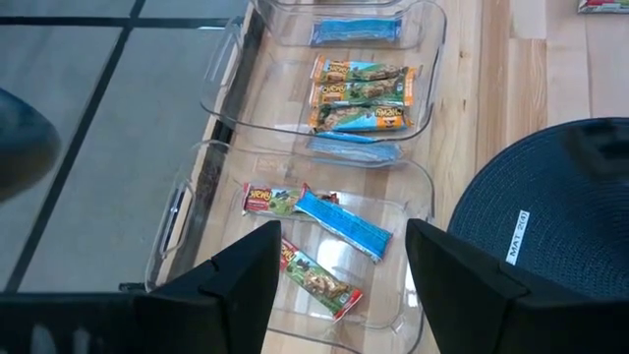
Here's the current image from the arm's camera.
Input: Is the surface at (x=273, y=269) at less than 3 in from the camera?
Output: no
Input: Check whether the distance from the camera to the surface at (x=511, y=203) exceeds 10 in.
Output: yes
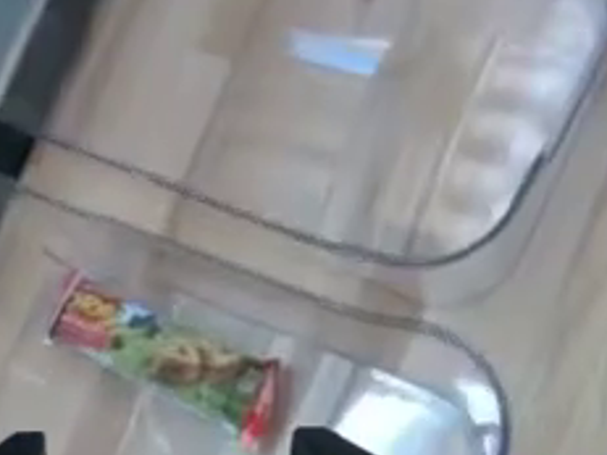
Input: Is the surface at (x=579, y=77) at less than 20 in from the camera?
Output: yes
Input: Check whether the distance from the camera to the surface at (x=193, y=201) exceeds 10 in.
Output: yes
